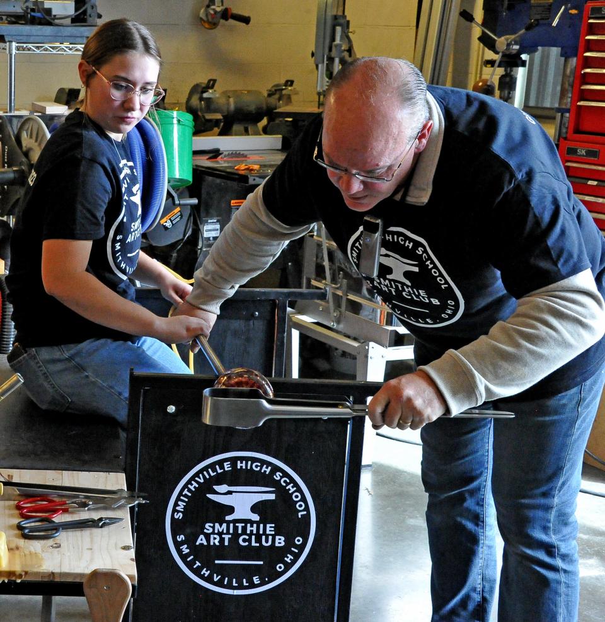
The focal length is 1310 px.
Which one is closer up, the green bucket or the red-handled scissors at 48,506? The red-handled scissors.
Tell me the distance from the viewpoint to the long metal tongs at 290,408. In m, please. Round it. 2.2 m.
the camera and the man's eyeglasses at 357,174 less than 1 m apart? No.
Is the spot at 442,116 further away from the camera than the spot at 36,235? No.
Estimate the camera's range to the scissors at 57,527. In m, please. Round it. 2.2 m.
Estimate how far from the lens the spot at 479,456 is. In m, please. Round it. 2.7 m.
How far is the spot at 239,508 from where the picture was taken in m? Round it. 2.5 m.
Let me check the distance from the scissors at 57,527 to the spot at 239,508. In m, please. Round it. 0.4 m.
